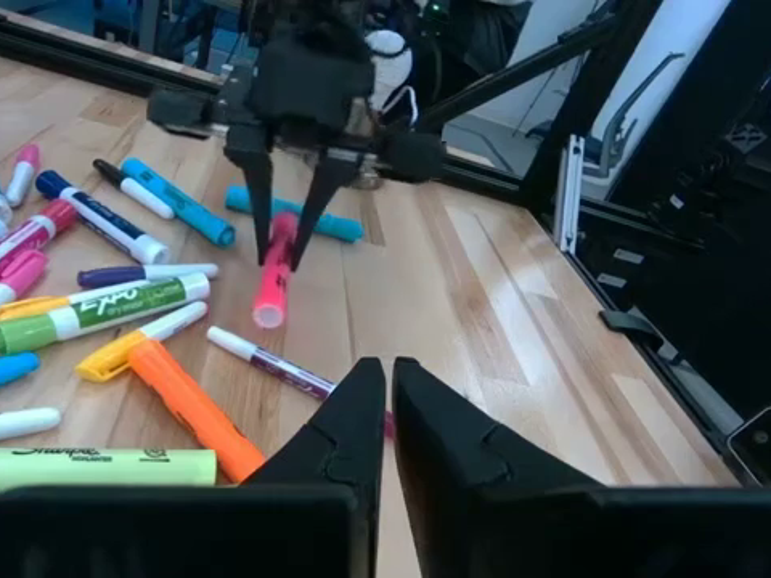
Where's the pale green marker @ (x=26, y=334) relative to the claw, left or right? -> left
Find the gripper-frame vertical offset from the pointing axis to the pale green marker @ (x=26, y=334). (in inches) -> down 1.9 inches
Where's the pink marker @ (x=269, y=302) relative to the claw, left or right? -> left
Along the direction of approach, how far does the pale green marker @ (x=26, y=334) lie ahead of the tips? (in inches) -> 5.1 inches
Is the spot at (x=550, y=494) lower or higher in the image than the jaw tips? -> lower
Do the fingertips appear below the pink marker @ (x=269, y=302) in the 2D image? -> yes
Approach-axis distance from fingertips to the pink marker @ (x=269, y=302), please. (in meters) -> 0.181 meters
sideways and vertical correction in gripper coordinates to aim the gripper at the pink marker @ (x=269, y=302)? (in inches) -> left 2.1 inches / down 2.0 inches
